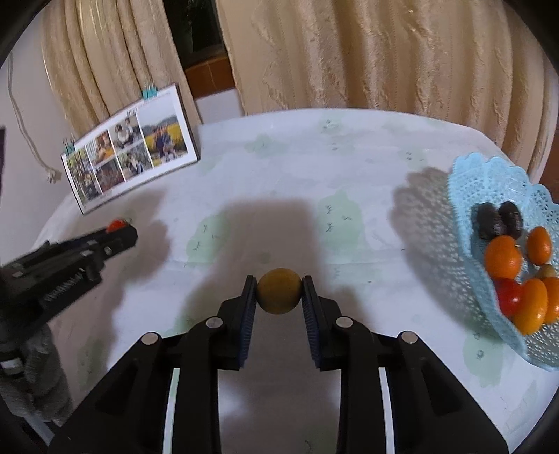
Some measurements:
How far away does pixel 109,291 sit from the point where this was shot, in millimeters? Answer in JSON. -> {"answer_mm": 172}
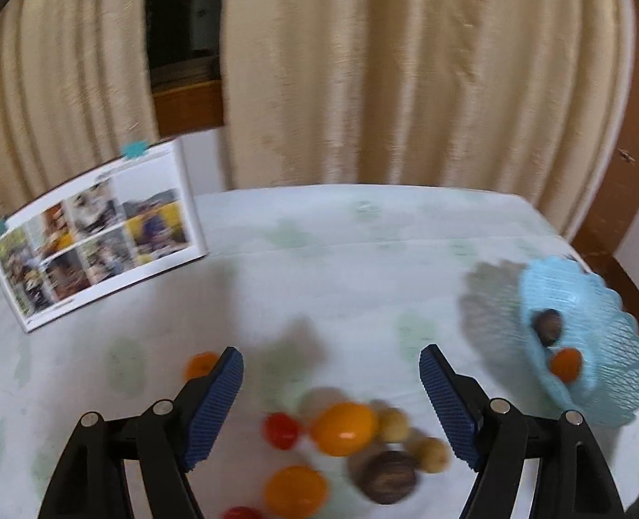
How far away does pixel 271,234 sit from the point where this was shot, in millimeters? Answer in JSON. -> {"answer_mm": 348}
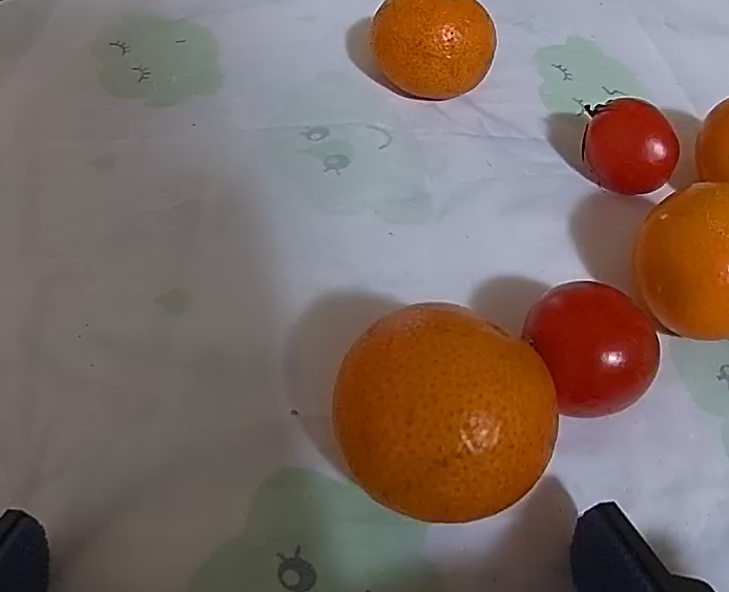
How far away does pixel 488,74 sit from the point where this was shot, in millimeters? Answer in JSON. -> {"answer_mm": 209}
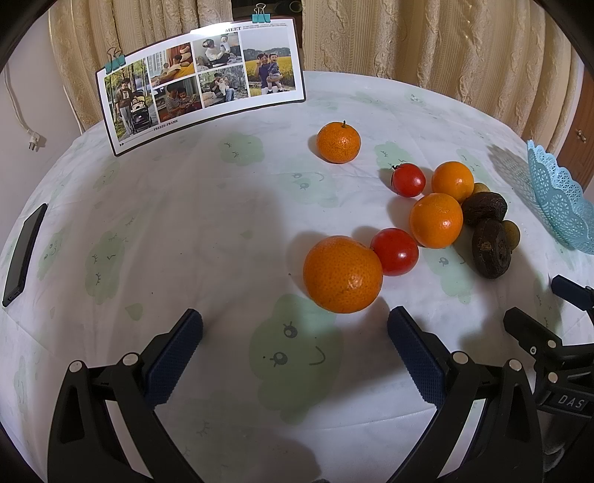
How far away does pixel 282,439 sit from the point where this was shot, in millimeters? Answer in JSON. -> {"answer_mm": 77}
